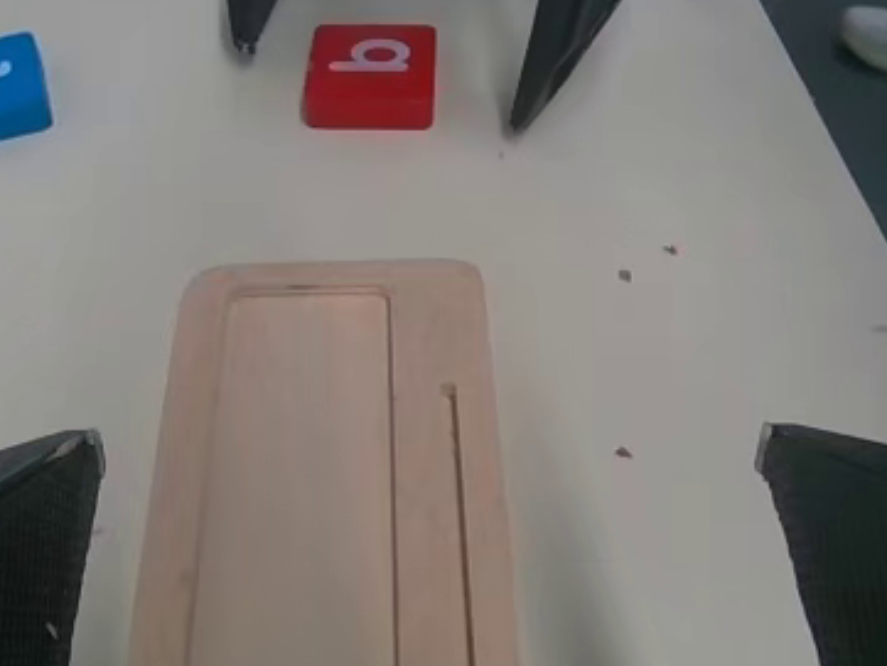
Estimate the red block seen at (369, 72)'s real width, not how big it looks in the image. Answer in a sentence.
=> The red block seen at (369, 72) has a width of 0.030m.
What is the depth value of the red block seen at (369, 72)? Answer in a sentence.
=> Measured from the camera, the red block seen at (369, 72) is 0.231m away.
